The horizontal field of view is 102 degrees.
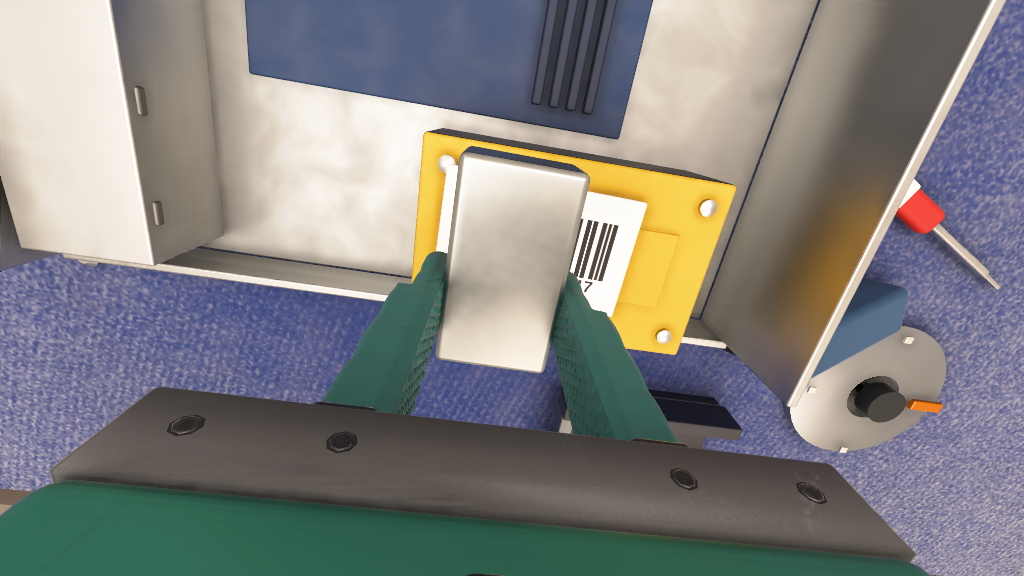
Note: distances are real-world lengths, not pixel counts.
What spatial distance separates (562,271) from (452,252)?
0.147 ft

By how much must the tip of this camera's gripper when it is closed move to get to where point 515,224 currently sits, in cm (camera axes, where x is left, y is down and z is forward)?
(-0.7, -2.2, -4.7)

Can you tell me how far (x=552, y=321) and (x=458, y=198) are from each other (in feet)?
0.21

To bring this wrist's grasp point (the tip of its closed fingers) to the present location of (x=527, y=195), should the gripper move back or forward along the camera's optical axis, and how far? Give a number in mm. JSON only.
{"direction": "back", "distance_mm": 51}

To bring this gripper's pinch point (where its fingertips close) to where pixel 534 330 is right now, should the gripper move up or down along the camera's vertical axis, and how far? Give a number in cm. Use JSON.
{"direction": "down", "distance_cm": 2.0}

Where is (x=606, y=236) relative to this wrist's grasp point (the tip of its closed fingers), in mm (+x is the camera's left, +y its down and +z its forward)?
(-73, -34, 89)

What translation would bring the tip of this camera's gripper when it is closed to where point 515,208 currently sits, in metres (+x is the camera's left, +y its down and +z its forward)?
(-0.007, -0.028, -0.049)

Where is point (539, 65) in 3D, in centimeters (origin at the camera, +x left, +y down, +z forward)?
(-2.1, -17.0, 31.9)

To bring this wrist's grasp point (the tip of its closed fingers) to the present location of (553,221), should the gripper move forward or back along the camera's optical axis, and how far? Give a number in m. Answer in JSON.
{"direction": "back", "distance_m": 0.047}

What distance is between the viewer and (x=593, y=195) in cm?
28.6

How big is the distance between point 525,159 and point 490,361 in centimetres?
8.7

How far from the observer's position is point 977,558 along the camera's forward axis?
0.61 m

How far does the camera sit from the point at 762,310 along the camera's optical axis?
338mm

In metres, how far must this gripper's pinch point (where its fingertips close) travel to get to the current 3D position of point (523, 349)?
0.04

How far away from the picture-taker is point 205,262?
0.36 meters

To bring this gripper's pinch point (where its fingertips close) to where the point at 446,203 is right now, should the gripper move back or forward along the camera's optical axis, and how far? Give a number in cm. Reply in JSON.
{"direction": "forward", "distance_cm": 7.7}

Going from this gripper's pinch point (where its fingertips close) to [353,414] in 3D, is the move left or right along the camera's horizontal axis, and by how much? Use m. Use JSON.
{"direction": "left", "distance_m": 0.022}

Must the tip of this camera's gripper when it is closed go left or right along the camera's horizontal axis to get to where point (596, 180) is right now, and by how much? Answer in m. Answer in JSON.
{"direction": "right", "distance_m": 0.064}

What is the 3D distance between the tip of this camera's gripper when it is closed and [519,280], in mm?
39

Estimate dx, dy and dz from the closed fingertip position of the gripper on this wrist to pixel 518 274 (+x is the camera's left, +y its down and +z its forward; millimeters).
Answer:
(-9, -3, -39)
